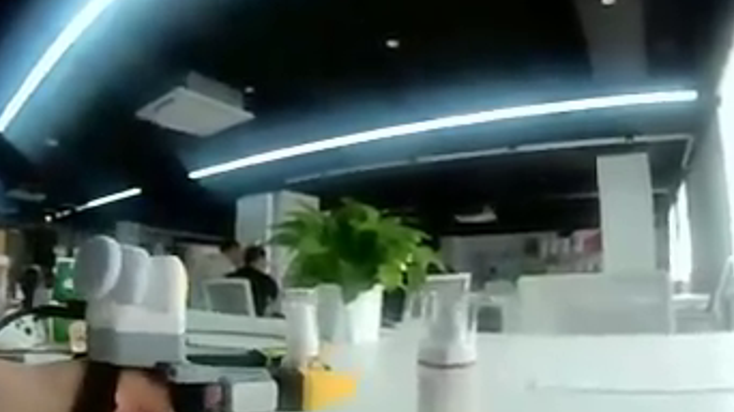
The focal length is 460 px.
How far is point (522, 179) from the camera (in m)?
5.328
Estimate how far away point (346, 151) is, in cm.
482.7
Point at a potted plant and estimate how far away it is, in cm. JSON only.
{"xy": [355, 252], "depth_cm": 93.6}
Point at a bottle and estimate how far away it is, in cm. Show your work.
Pixel: (449, 391)
Edge pixels: (418, 386), (476, 387)
Span in pixels = √((476 - 418)² + (387 - 386)²) = 58 px
Actual span ≈ 3.3 cm
Depth = focal length · actual span / span in pixels = 460 · 3.3 / 58 = 26.2 cm
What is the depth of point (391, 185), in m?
5.511
